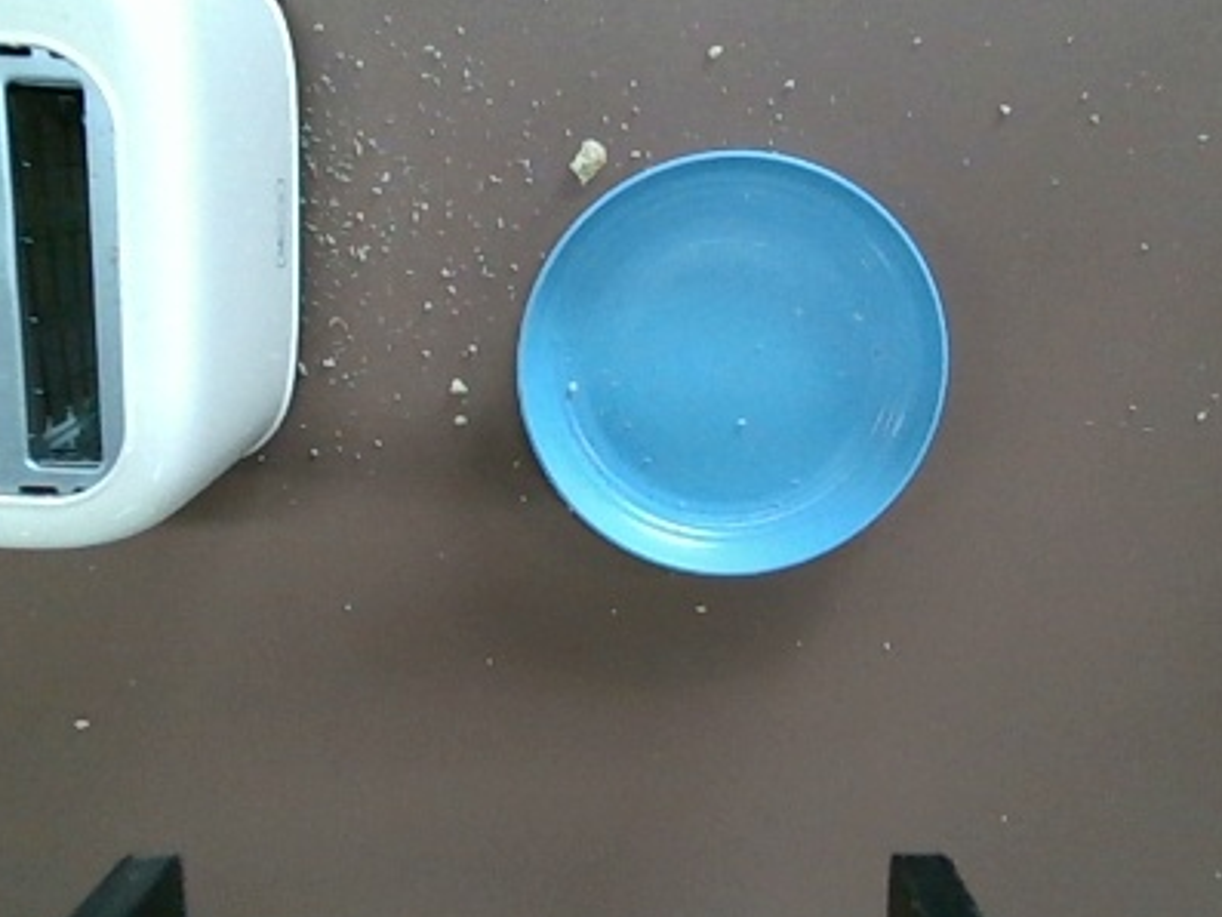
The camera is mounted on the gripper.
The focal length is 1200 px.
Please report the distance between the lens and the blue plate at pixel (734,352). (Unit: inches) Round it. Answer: Roughly 22 inches from the viewpoint.
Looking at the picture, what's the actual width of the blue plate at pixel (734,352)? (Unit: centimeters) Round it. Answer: I'd say 20 centimeters.
